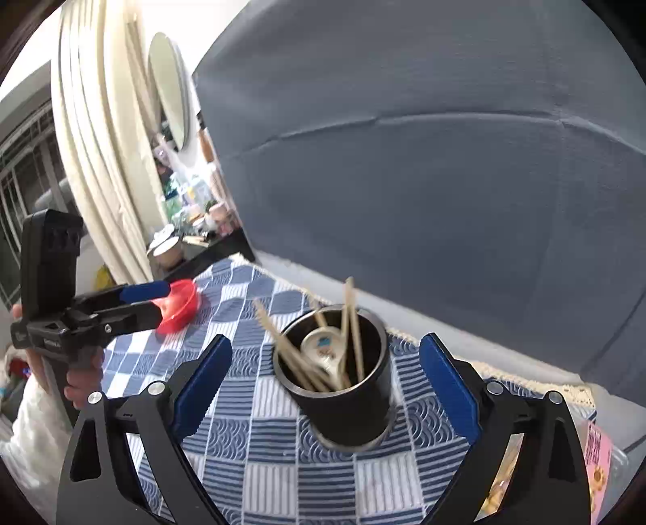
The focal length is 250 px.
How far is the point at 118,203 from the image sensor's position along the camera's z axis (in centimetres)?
87.2

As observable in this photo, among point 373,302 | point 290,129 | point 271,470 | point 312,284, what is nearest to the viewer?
point 271,470

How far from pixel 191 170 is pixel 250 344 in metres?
0.791

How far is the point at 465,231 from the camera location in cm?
25.1

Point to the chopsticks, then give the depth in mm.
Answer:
(356,337), 232 mm

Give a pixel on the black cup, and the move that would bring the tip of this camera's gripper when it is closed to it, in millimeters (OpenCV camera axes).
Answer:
[347, 396], offset (17, 59, 37)

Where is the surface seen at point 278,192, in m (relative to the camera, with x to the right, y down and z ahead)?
(-0.091, -0.158, 0.502)

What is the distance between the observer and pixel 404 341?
14.49 inches

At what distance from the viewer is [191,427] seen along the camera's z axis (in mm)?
65

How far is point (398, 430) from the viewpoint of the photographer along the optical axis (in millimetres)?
253

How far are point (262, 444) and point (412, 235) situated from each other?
35.4 centimetres

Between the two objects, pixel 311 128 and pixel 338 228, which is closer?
pixel 311 128

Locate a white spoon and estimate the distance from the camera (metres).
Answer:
(325, 347), 0.236 metres

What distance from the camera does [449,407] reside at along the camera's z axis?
75mm

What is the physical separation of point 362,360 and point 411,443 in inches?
5.42

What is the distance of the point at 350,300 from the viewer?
0.233 metres

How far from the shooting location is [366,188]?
0.328 meters

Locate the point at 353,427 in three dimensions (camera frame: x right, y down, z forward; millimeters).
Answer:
(31, 156, 205)

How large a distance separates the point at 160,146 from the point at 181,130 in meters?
0.155

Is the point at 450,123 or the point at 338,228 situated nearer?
the point at 450,123
